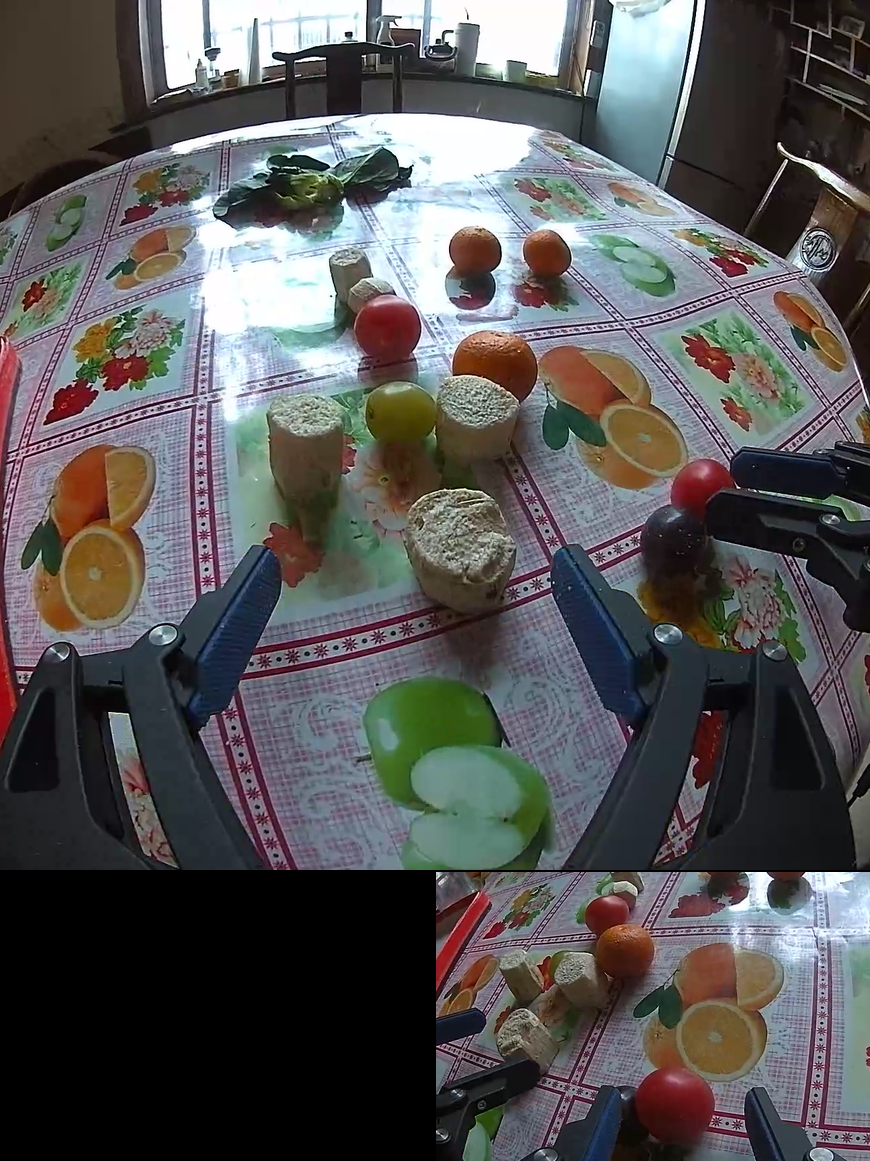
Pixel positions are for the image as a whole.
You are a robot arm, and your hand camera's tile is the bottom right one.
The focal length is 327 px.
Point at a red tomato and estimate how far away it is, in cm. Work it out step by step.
Position in the image: (675, 1104)
Opposite edges: (640, 1083), (708, 1129)
Size in pixels = sqrt((708 - 640)**2 + (1129 - 1083)**2) = 82 px
Real size ~ 3.3 cm
Depth = focal length * real size / size in pixels = 327 * 3.3 / 82 = 13.2 cm
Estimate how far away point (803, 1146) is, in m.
0.08
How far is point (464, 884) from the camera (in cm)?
41.8
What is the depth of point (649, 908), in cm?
25.2
